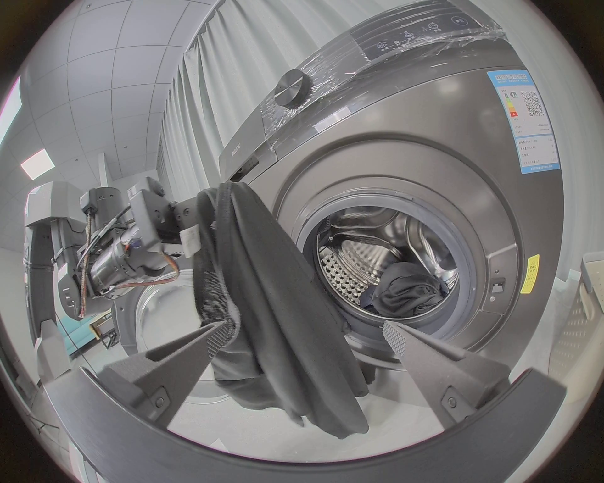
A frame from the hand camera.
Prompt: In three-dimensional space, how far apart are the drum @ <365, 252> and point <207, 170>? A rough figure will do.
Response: 147 centimetres

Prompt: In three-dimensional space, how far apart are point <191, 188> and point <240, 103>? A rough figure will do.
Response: 119 centimetres

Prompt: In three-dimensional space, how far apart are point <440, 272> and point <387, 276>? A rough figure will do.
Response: 19 centimetres

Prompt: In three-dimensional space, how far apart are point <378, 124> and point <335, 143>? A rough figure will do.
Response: 6 centimetres

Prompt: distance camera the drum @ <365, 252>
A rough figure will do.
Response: 58 centimetres

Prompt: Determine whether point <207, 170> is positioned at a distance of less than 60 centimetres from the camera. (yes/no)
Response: no

